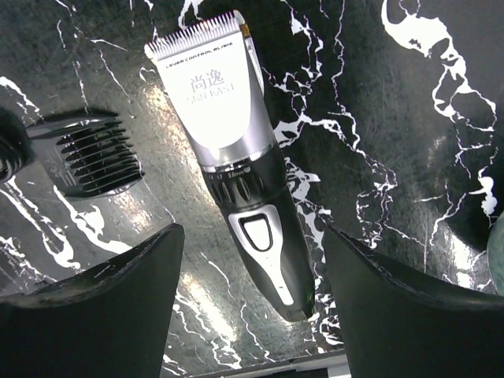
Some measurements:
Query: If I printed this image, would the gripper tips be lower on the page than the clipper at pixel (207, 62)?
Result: yes
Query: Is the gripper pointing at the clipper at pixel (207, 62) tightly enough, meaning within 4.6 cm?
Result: no
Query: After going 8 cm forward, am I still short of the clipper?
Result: no
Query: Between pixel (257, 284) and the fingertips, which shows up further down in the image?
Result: pixel (257, 284)
